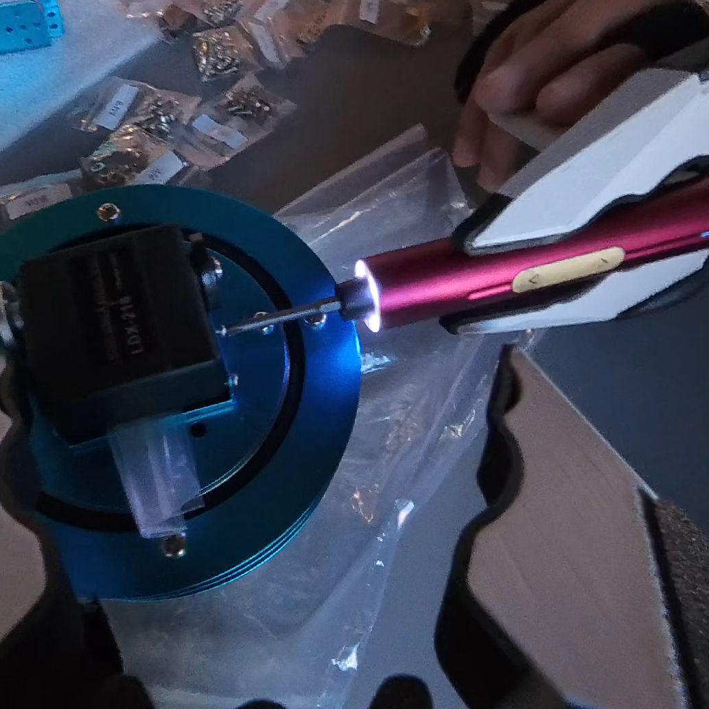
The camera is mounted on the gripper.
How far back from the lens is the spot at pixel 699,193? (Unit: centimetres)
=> 16.5
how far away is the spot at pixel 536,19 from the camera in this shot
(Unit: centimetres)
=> 21.8
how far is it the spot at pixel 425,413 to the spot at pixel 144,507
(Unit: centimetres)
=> 13.2
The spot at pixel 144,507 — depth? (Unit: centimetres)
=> 11.9
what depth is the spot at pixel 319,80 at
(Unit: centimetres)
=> 30.3
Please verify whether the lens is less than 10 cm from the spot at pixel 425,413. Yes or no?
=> No.
